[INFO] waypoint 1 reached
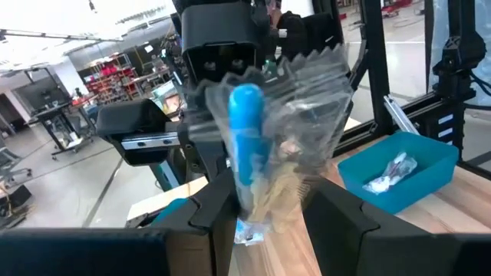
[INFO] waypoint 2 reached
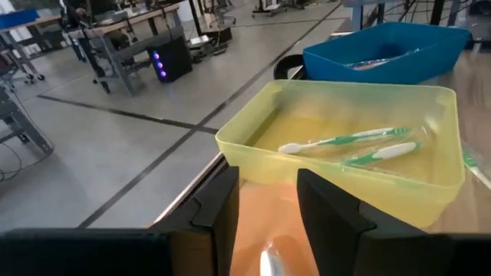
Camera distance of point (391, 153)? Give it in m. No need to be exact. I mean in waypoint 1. 0.5
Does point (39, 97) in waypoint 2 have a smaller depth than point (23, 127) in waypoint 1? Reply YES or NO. YES
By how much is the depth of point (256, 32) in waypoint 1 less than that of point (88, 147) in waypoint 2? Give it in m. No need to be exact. 2.2
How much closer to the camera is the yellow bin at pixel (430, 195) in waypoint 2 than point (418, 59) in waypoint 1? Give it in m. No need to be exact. 3.3
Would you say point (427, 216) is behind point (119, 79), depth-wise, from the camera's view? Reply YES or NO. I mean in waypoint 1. NO
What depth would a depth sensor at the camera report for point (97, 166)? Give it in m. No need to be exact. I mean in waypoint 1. 3.9
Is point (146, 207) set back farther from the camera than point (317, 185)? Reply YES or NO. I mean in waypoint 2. YES
